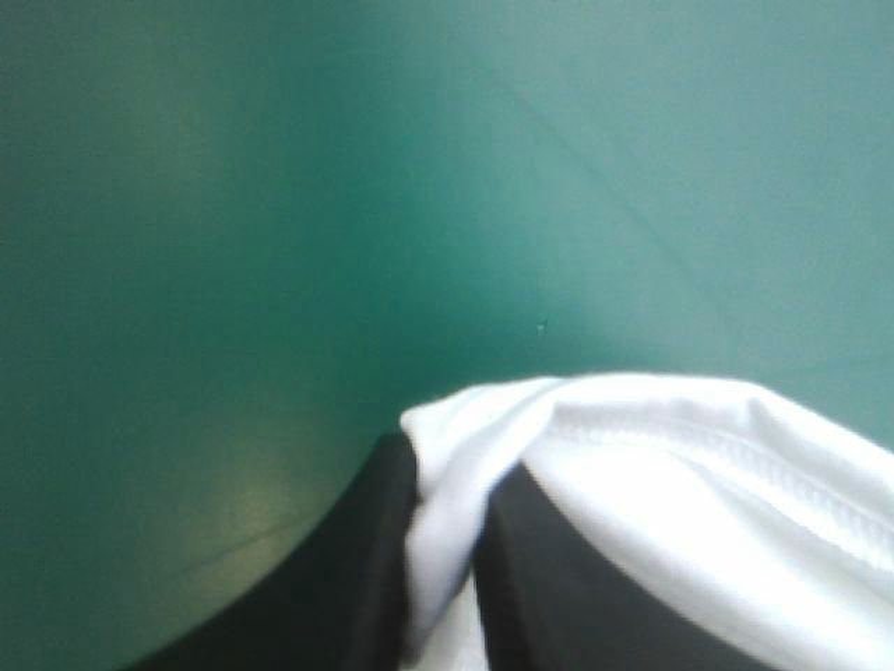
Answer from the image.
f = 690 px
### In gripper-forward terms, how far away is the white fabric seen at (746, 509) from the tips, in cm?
2.2 cm

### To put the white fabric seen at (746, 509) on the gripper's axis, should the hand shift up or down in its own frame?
down

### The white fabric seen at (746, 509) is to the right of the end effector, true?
yes

